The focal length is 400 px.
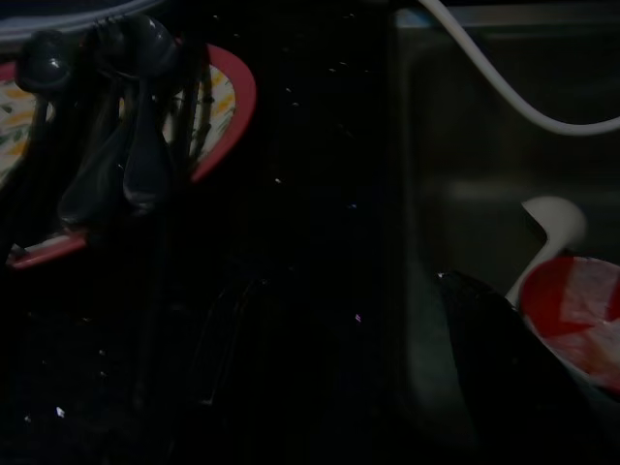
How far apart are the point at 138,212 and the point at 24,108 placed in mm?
142

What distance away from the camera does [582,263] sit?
1.142 feet

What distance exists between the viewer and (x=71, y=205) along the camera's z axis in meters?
0.158

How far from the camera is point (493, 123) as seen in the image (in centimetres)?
38.5

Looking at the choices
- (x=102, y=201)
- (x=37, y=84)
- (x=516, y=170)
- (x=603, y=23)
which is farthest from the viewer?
(x=516, y=170)

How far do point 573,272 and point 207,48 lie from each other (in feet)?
1.139

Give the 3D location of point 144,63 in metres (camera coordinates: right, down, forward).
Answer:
(-0.097, -0.095, 0.224)

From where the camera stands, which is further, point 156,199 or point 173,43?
point 173,43

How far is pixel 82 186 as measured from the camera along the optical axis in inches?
6.38

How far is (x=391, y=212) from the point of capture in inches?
7.25

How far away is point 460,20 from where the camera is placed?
34.8 cm

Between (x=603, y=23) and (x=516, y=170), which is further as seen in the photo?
(x=516, y=170)

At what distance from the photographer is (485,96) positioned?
0.364m

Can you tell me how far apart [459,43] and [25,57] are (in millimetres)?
324

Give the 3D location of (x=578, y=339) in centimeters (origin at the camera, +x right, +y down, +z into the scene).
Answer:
(21.5, 8.9, 32.2)

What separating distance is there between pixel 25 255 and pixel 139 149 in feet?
0.204

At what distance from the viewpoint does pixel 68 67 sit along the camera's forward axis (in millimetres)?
233
